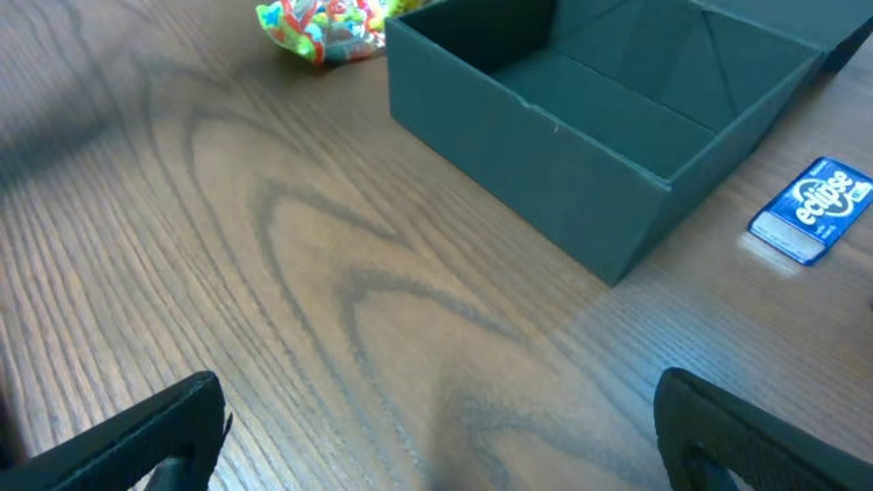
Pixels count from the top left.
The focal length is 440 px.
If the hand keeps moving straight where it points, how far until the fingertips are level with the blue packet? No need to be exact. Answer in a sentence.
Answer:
Looking down the gripper's axis, the fingertips are behind the blue packet by 7 inches.
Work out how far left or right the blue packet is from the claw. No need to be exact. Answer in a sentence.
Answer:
The lateral shift required before the jaws line up with the blue packet is 9 inches right.
